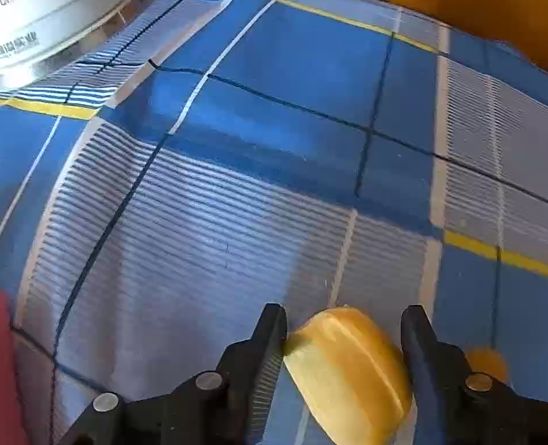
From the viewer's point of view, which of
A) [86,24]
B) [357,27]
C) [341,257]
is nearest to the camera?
[341,257]

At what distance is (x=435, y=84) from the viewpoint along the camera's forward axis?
0.663 ft

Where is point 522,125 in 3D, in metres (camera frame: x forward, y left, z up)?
(0.194, -0.169, 0.069)

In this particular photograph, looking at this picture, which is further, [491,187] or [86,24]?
[86,24]

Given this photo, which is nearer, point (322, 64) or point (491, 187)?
point (491, 187)

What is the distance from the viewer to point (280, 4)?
0.747 feet

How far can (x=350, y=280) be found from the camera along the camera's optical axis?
13.9cm

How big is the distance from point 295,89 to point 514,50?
0.236 m

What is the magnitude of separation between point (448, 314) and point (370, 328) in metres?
0.054

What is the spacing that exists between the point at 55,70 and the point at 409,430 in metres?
0.282

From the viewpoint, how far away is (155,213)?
0.142m

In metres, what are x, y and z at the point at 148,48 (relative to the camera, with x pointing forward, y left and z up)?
(0.200, 0.086, 0.110)

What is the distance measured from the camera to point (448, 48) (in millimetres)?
225

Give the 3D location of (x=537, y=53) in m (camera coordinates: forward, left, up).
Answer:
(0.248, -0.253, 0.173)

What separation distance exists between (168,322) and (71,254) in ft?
0.157

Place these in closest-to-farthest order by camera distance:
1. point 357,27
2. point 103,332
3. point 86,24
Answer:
point 103,332
point 86,24
point 357,27

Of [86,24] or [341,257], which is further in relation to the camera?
[86,24]

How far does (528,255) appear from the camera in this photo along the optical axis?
149 mm

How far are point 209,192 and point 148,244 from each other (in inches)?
1.36

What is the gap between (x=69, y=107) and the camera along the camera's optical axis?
169 millimetres

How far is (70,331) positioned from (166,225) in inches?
2.29

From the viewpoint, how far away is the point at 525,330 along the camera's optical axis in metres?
0.131

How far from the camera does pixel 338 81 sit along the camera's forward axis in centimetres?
19.1
